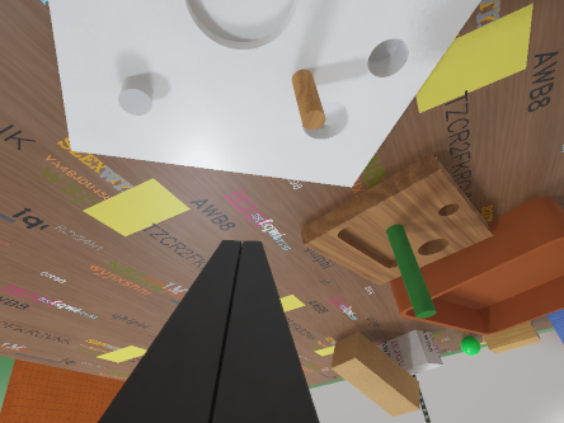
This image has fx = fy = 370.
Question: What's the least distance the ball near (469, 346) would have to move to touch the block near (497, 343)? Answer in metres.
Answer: 0.01

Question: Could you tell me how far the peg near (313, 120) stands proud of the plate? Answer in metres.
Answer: 0.03

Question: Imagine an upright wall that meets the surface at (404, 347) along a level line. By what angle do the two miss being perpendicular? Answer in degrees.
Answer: 90

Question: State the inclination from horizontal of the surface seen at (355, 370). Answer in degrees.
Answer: 29

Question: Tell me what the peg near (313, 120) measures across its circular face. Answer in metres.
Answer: 0.01

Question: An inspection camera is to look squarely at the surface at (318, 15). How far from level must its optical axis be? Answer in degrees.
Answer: 90

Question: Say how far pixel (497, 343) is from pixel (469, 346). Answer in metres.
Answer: 0.04

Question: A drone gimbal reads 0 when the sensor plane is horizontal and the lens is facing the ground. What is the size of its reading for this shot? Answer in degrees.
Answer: 53

